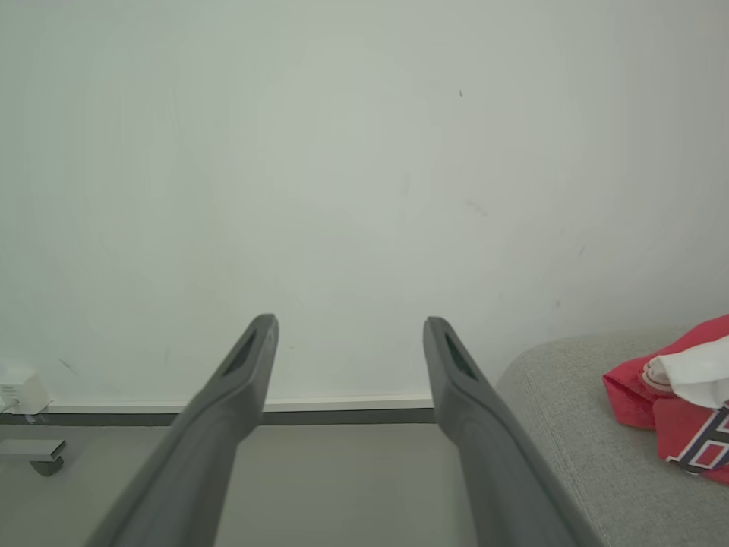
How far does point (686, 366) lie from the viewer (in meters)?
0.212

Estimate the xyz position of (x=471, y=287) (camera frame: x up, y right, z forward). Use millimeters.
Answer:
(-24, 177, 623)

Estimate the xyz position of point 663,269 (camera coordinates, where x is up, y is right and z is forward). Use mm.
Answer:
(7, 465, 578)

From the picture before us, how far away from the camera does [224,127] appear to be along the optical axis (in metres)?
0.572

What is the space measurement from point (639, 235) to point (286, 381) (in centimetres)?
66.1

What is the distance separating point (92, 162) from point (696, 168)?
925 millimetres

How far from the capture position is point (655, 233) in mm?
560

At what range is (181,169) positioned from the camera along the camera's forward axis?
0.601 metres

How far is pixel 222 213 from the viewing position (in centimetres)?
62.1

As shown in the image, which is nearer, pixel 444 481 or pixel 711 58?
pixel 711 58

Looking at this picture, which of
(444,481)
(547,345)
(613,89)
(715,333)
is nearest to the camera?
(715,333)

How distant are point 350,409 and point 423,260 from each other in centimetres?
34.7

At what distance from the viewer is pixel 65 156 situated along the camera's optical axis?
0.613 meters

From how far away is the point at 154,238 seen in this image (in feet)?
2.136

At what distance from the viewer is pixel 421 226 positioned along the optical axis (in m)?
0.595

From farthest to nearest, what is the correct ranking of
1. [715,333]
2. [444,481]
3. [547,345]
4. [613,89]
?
[444,481] > [613,89] > [547,345] > [715,333]

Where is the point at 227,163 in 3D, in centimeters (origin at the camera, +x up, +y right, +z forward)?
(17.2, -21.8, 59.1)

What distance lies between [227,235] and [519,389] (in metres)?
0.508

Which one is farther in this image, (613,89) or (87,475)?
(87,475)

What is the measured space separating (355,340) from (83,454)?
0.675 metres

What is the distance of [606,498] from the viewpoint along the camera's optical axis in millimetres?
231

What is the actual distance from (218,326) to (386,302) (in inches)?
13.02

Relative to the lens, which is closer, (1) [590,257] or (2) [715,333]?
(2) [715,333]
